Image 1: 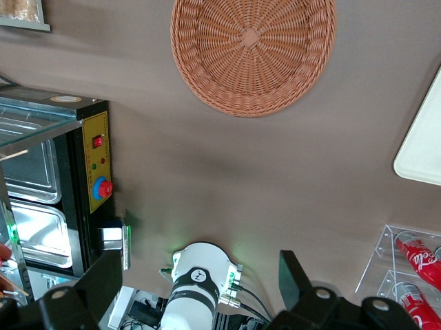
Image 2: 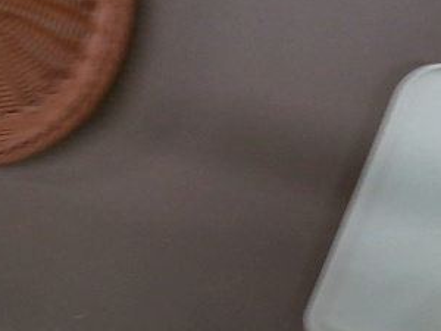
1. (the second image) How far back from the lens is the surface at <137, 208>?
51.0 cm
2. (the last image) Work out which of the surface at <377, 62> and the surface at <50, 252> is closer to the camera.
The surface at <377, 62>
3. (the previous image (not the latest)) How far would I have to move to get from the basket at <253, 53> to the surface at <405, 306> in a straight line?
60.5 cm
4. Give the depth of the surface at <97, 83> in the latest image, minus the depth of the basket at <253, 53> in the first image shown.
-9.4 cm
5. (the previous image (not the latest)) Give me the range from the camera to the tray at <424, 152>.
55.8 cm
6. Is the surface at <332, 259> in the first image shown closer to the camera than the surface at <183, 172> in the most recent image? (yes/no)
No
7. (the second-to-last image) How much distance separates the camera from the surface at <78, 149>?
55.2 cm
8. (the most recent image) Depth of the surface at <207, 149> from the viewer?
48.5 cm
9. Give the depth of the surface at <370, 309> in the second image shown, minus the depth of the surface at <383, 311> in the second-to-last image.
40.4 cm
